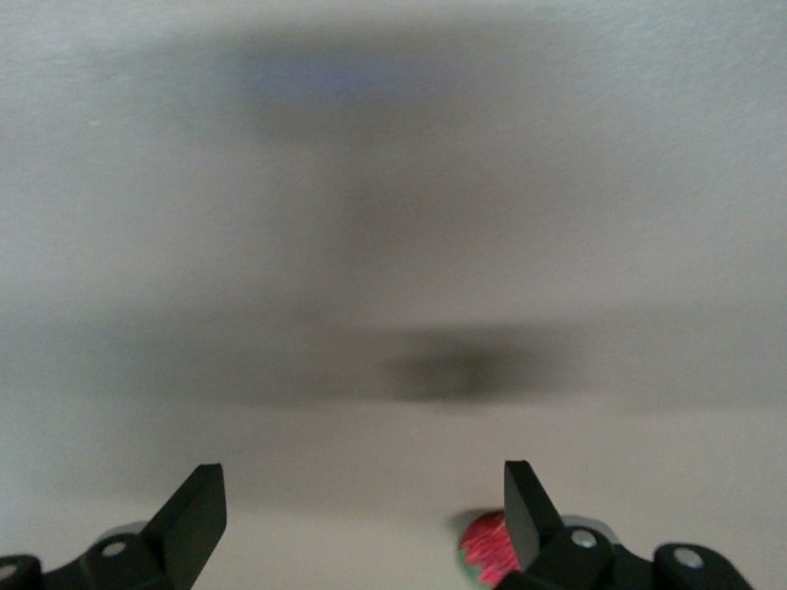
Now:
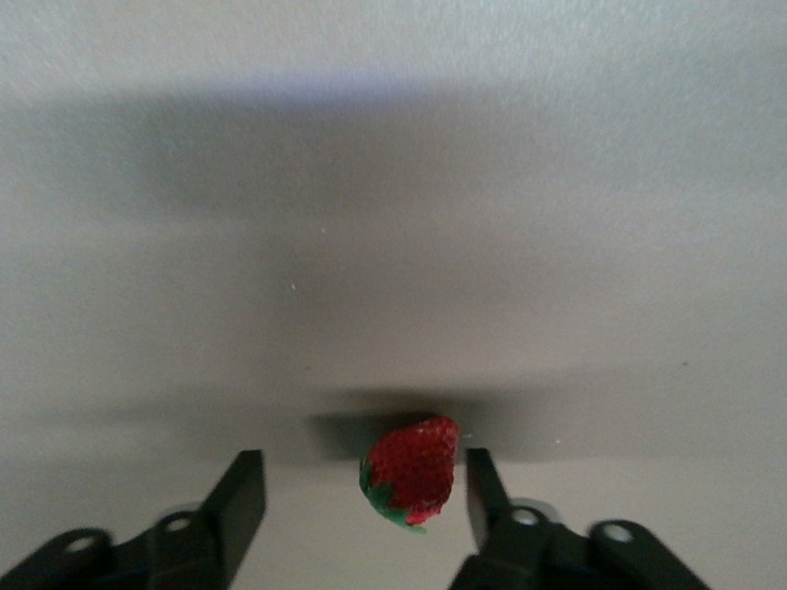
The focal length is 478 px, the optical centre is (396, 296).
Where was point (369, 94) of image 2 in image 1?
[477, 330]
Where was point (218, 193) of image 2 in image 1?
[371, 376]
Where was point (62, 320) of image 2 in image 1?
[260, 436]
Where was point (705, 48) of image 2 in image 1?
[712, 315]
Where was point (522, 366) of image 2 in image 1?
[576, 483]
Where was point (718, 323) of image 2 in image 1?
[725, 467]
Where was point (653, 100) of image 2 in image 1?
[675, 340]
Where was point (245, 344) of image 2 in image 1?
[381, 458]
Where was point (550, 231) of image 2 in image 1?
[599, 408]
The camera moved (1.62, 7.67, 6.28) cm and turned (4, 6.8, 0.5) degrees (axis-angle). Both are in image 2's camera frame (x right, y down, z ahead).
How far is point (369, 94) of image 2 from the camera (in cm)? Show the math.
Same point in image 1: (477, 330)
Lens distortion: small
With the camera's turn undone = (477, 330) rotated by (-4, -6.8, -0.5) degrees = (420, 363)
Shift in y = 363 - 94 = 269 px
Pixels from centre = 363 - 296 = 67 px
Depth = (focal length * move down - pixels from centre * move ahead) / shift = (478 * 7.67 - 67 * 6.28) / 269 = (3666.26 - 420.76) / 269 = 3245.5 / 269 = 12.1 cm
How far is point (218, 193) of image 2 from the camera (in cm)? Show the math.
Same point in image 1: (371, 376)
Lens distortion: small
With the camera's turn undone = (371, 376) rotated by (-4, -6.8, -0.5) degrees = (314, 413)
Shift in y = 413 - 193 = 220 px
Pixels from centre = 413 - 296 = 117 px
Depth = (focal length * move down - pixels from centre * move ahead) / shift = (478 * 7.67 - 117 * 6.28) / 220 = (3666.26 - 734.76) / 220 = 2931.5 / 220 = 13.3 cm
